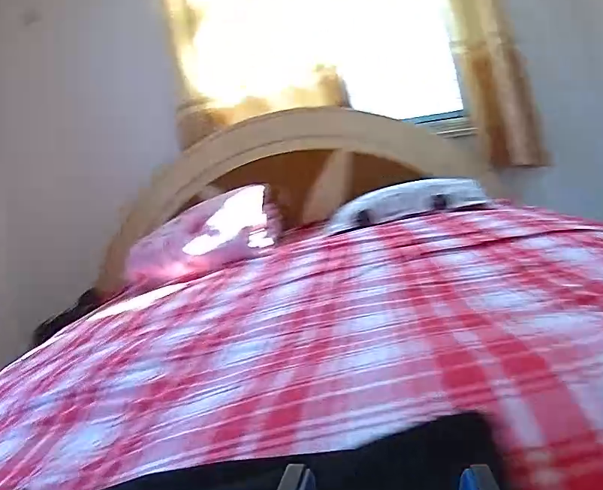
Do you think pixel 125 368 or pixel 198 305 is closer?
pixel 125 368

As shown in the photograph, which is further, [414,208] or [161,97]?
[161,97]

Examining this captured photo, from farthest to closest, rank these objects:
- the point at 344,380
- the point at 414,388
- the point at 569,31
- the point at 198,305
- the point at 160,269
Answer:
the point at 569,31 > the point at 160,269 > the point at 198,305 > the point at 344,380 > the point at 414,388

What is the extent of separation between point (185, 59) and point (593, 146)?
1.880 meters

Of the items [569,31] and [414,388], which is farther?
[569,31]

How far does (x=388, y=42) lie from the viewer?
76.96 inches

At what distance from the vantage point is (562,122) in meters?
1.825

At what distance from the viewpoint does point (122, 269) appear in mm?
2056

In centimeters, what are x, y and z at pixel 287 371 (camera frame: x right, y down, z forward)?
(-1.5, 11.9, 43.0)

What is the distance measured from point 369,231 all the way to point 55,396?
1069 mm

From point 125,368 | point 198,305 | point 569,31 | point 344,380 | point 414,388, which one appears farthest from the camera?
point 569,31

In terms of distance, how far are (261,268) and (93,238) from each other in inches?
49.34

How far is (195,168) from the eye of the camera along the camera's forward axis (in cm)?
199.1

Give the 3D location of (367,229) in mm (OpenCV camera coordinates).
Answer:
(208, -49, 1467)

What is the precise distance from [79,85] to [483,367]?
7.666ft

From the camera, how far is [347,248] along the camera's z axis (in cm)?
118.7

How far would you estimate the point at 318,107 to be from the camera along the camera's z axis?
1903 mm

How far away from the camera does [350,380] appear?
0.333 m

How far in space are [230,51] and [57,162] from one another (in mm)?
988

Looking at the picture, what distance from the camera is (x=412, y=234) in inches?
47.14

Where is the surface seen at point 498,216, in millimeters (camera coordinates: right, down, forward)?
(557, -100, 1249)

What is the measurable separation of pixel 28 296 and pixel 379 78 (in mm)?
2001

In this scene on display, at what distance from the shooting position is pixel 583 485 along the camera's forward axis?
0.158 metres
